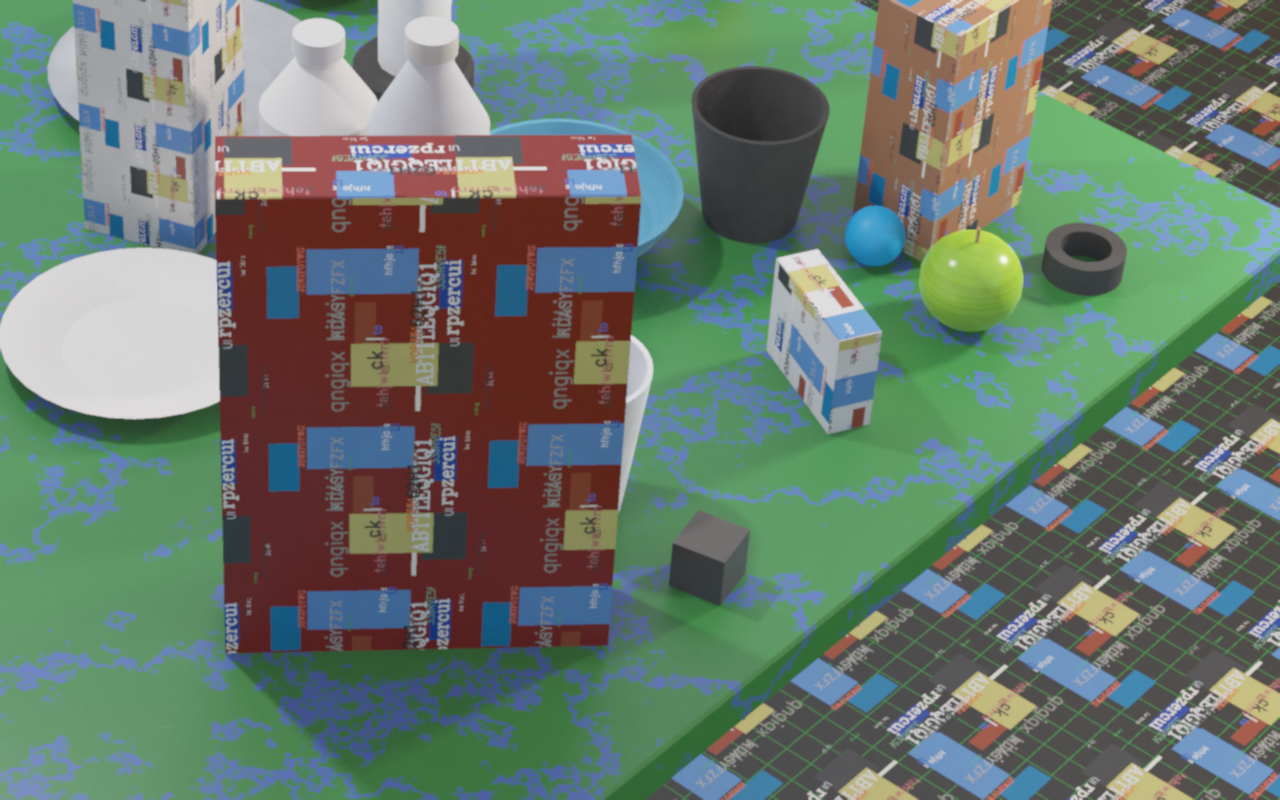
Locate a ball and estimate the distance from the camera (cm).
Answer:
[875, 235], 205.7 cm

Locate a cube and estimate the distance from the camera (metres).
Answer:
[709,557], 1.816 metres

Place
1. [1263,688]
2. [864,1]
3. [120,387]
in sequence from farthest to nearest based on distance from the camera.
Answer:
[864,1]
[1263,688]
[120,387]

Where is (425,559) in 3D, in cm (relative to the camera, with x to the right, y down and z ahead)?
(-11.1, 8.3, 175.1)

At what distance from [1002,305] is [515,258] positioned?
466 mm

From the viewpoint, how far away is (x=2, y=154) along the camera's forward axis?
2118 mm

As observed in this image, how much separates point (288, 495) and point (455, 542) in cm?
9.2

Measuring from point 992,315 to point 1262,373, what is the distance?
1128 millimetres

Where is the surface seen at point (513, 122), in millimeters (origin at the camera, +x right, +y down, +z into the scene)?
(-82, -180, 2180)

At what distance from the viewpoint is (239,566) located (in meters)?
1.74

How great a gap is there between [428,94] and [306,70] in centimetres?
9.3

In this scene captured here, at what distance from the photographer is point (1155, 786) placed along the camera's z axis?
2.66m

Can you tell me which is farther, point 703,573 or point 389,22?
point 389,22

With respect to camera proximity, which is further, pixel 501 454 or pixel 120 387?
pixel 120 387

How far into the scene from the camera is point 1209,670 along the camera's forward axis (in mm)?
2766

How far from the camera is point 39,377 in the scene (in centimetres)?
192.9

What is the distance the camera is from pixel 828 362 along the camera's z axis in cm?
192.9

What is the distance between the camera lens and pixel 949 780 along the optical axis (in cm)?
265.0

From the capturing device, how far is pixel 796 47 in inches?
89.33
